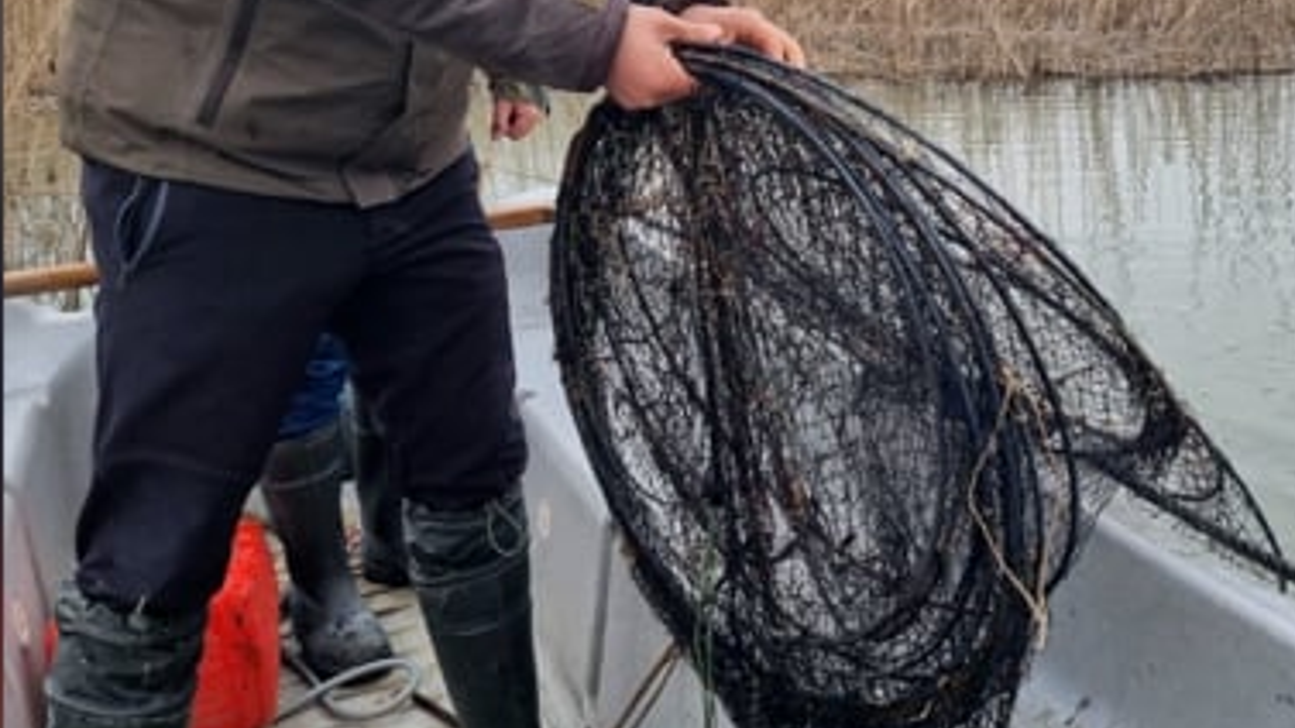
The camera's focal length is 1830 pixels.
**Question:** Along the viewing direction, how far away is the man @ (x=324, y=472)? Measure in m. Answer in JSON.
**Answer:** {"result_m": 2.673}

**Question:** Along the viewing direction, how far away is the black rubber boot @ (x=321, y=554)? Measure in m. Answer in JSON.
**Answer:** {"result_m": 2.725}

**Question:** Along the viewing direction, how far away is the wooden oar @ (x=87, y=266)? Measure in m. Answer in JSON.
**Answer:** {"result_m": 3.063}

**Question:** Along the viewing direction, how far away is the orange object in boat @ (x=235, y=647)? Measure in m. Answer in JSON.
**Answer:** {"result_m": 2.437}

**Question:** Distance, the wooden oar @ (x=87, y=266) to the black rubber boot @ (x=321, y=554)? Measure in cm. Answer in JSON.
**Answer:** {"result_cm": 72.0}

